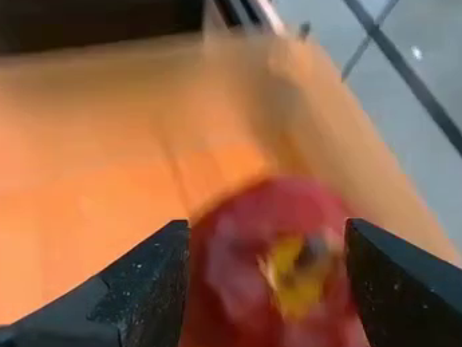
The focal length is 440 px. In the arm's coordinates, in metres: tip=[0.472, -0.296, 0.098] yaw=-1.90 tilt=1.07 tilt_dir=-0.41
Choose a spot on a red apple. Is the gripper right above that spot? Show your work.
Red apple: at (273, 253)
Where the gripper would land: (261, 261)
Offset right in the picture ≈ 0.003 m
Offset up in the picture ≈ 0.002 m
Picture right, in the arm's axes = (cos(yaw), sin(yaw)) = (cos(-1.90), sin(-1.90)) = (-0.323, -0.946)
Picture up, in the arm's axes = (-sin(yaw), cos(yaw)) = (0.946, -0.323)
Move = offset right * picture right + offset up * picture up = 0.003 * (-0.323, -0.946) + 0.002 * (0.946, -0.323) = (0.001, -0.003) m
New position = tip + move = (0.472, -0.296) + (0.001, -0.003) = (0.473, -0.299) m
Distance to move = sqrt(0.001^2 + (-0.003)^2) = 0.003 m
Lined up (within 0.02 m)? 0.003 < 0.02, so yes
